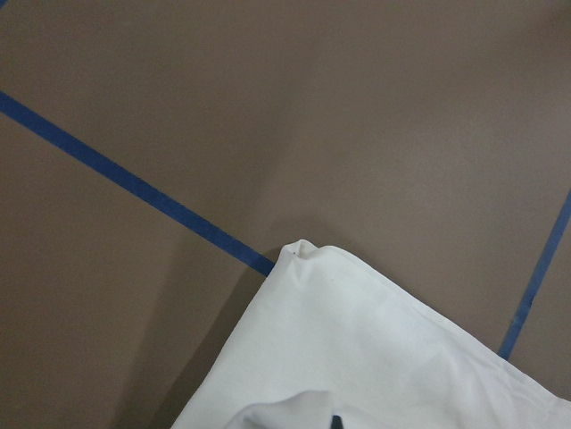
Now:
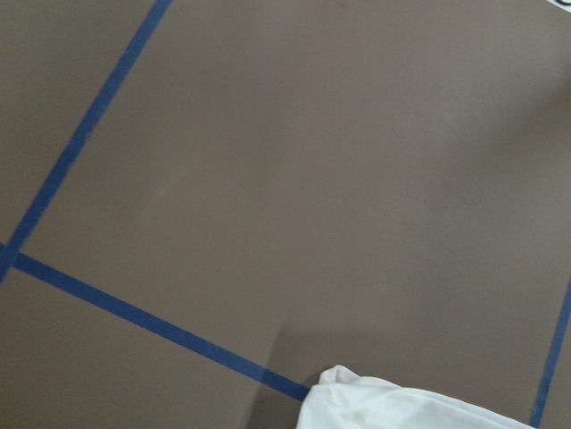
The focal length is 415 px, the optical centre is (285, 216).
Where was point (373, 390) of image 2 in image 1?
[342, 267]
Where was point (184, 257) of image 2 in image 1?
[143, 95]
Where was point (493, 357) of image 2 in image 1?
[478, 257]
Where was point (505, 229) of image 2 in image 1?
[506, 123]
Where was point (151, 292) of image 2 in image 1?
[101, 128]
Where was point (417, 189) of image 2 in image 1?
[415, 64]
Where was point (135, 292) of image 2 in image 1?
[82, 125]
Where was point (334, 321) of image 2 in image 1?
[306, 191]
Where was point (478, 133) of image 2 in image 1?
[488, 16]
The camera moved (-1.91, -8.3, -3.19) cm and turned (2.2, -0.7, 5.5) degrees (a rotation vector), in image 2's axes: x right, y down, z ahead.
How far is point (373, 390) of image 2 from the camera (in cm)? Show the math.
Match in image 1: (342, 267)
Lens distortion: small
Corrected for the turn = (342, 267) rotated by (-2.2, 0.7, -5.5) degrees = (353, 277)
Parallax in y = 277 − 390 = -113 px
Pixels from centre = 277 − 216 = 61 px
Depth = (focal length × move down − pixels from centre × move ahead) / parallax = (415 × (-8.3) − 61 × (-3.19)) / (-113) = (-3444.5 − (-194.59)) / (-113) = -3249.91 / (-113) = 28.8 cm
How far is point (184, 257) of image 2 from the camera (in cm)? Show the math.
Match in image 1: (143, 95)
Lens distortion: small
Corrected for the turn = (143, 95) rotated by (-2.2, 0.7, -5.5) degrees = (140, 126)
Parallax in y = 126 − 257 = -131 px
Pixels from centre = 126 − 216 = -90 px
Depth = (focal length × move down − pixels from centre × move ahead) / parallax = (415 × (-8.3) − (-90) × (-3.19)) / (-131) = (-3444.5 − 287.1) / (-131) = -3731.6 / (-131) = 28.5 cm
